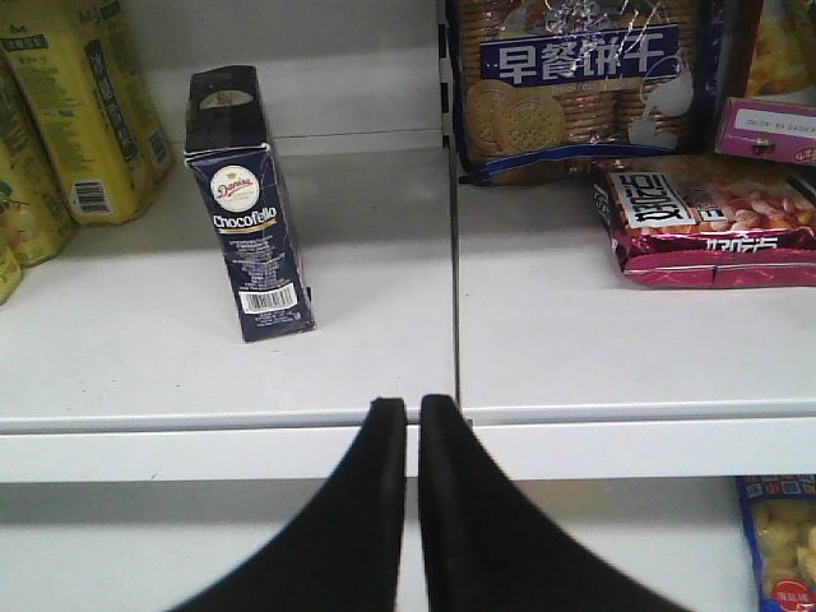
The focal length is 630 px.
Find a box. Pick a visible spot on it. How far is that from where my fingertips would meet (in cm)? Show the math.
Where the fingertips would meet: pixel (407, 441), depth ≈ 12.0 cm
Box: pixel (231, 160), depth ≈ 30.9 cm
Ahead = object depth - fingertip depth = 30.9 - 12.0 = 18.9 cm
Right of the fingertips ≈ -8.6 cm
Down from the fingertips ≈ -9.1 cm
Total distance = sqrt(ahead^2 + right^2 + down^2) = sqrt(18.9^2 + (-8.6)^2 + (-9.1)^2) = 22.7 cm
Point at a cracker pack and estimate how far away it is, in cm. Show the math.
Position in the image: (570, 82)
Edges: (457, 92), (712, 92)
Size in the image = 712 - 457 = 255 px
True size ≈ 18.9 cm
Distance = focal length * true size / size in the image = 630 * 18.9 / 255 = 46.7 cm
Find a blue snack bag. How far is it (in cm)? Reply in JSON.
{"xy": [778, 504], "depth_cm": 54.5}
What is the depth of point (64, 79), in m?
0.448
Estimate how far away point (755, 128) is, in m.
0.384
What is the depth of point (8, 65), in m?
0.446
